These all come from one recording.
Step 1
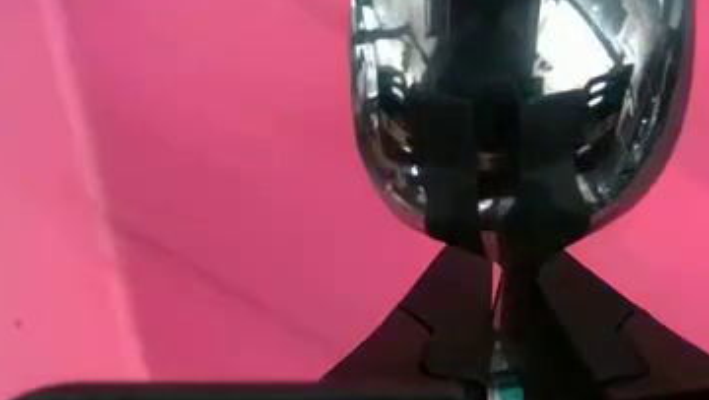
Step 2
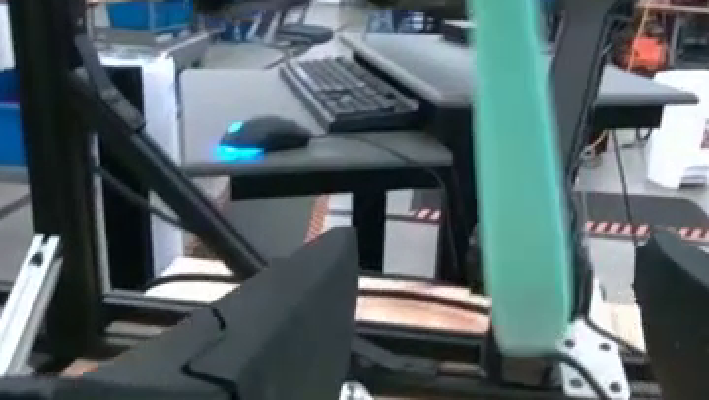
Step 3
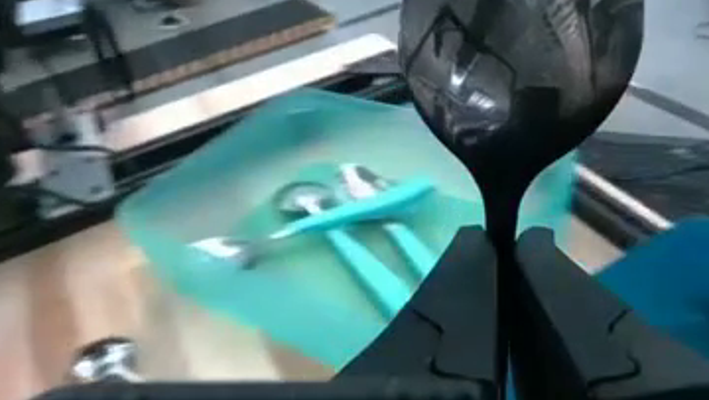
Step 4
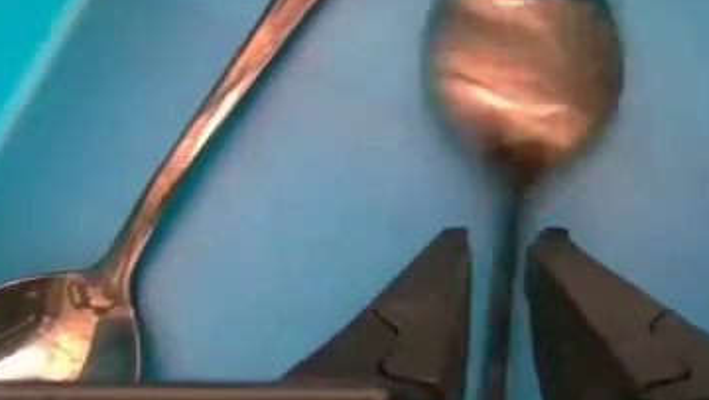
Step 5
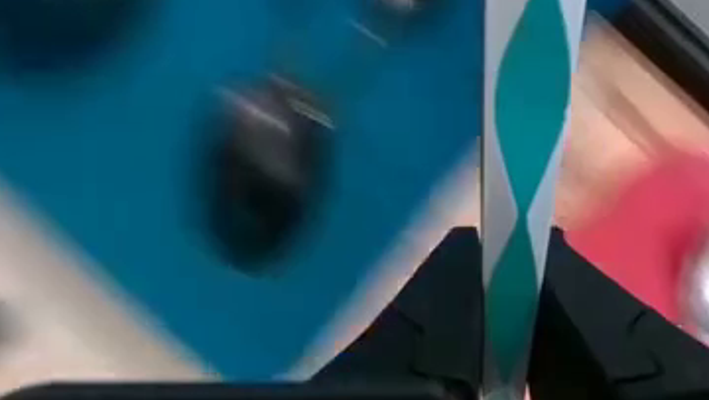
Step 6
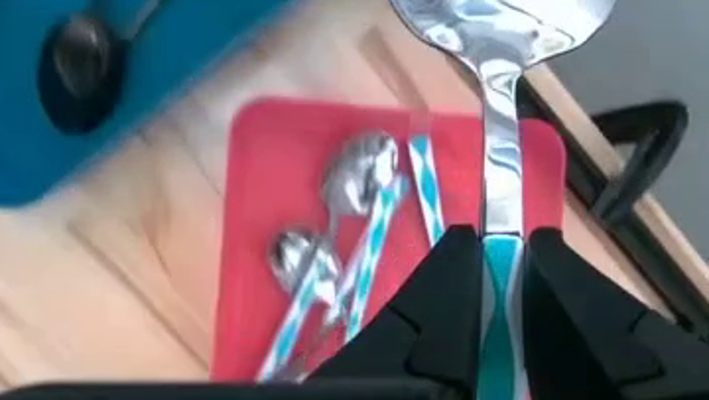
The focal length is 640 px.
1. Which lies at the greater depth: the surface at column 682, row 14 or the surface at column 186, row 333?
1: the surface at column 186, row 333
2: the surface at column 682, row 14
2: the surface at column 682, row 14
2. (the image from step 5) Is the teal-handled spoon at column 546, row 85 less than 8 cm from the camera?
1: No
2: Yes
2: Yes
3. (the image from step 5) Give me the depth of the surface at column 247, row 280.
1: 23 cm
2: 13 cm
1: 23 cm
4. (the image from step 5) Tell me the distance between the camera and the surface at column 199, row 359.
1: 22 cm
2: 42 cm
1: 22 cm
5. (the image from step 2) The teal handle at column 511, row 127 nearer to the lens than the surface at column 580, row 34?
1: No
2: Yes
2: Yes
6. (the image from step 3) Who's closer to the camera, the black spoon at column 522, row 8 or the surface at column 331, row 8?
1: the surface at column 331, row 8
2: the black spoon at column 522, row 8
2: the black spoon at column 522, row 8
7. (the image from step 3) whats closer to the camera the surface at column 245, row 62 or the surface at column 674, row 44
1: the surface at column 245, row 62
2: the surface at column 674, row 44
2: the surface at column 674, row 44
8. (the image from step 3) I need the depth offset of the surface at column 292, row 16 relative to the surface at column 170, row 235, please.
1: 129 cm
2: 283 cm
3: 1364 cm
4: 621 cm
2: 283 cm
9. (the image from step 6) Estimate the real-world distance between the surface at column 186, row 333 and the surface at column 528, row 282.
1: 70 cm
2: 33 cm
2: 33 cm
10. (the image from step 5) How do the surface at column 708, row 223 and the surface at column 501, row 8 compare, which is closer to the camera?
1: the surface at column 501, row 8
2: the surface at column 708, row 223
1: the surface at column 501, row 8
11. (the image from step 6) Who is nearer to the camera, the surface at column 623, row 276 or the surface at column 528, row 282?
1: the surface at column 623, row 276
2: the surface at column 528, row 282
2: the surface at column 528, row 282
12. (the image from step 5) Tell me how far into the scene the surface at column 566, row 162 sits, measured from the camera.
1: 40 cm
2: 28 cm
2: 28 cm
